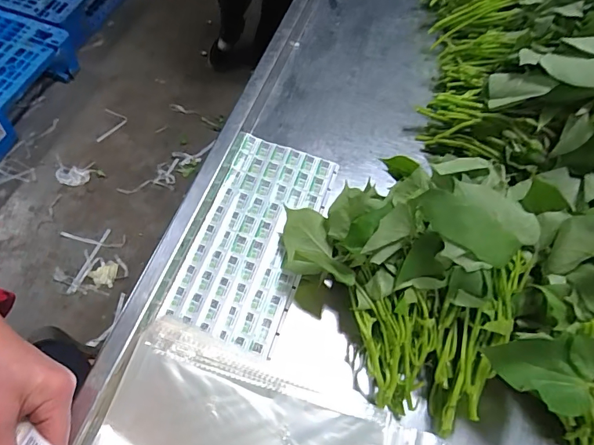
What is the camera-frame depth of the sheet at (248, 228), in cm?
48.8
